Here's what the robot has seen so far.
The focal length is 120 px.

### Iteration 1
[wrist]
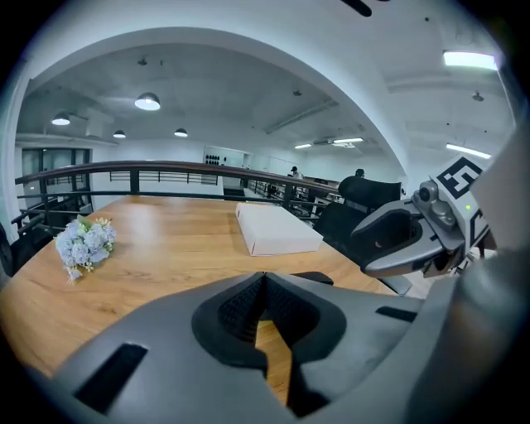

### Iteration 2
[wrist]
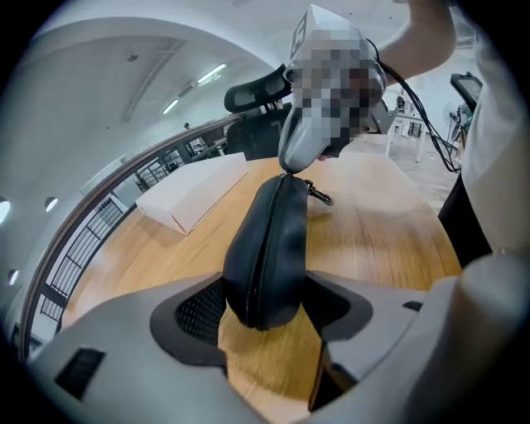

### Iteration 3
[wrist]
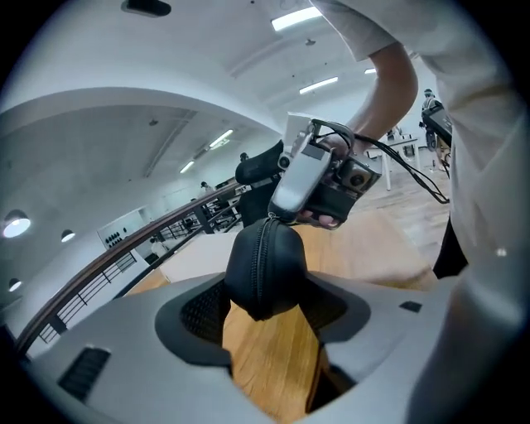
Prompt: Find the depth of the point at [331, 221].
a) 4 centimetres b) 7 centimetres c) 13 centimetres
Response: c)

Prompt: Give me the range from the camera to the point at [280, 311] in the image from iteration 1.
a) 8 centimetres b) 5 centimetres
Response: a)

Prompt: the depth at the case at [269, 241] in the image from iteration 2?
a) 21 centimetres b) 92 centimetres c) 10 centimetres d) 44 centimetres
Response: c)

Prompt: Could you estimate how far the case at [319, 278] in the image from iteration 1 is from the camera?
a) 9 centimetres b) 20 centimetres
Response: b)

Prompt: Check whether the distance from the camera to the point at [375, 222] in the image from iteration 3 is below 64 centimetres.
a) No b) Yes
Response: b)

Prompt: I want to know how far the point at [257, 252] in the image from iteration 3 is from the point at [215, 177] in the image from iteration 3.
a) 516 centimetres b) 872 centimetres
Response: a)

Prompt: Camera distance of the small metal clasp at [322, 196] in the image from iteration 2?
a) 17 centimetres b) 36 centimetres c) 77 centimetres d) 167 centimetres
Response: a)

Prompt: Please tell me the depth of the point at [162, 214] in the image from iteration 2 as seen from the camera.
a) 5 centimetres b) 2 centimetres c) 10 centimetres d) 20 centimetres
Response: d)

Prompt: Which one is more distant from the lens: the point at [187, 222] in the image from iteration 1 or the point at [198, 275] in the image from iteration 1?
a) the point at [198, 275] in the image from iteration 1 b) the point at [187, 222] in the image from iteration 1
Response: b)

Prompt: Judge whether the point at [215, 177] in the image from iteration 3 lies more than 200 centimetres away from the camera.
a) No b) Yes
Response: b)

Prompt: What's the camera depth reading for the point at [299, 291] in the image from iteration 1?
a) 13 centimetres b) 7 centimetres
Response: b)

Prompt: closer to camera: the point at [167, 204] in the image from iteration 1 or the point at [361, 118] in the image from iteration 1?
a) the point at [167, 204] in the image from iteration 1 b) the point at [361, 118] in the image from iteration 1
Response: a)

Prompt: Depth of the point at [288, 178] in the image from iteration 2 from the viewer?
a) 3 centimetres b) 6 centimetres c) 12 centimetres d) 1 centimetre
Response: c)

